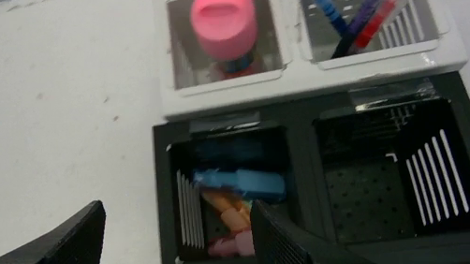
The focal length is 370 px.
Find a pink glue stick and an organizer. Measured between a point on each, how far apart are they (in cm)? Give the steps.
Pink glue stick: at (223, 21), depth ≈ 23.4 cm
Organizer: at (301, 128), depth ≈ 22.3 cm
Offset in the image plane ≈ 8.3 cm
Depth offset = 23.4 - 22.3 = 1.1 cm
Distance = √(offset in the image plane² + depth offset²) = √(8.3² + 1.1²) = 8.4 cm
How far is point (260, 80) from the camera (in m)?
0.238
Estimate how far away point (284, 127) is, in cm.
22.7
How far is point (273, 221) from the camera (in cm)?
12.0
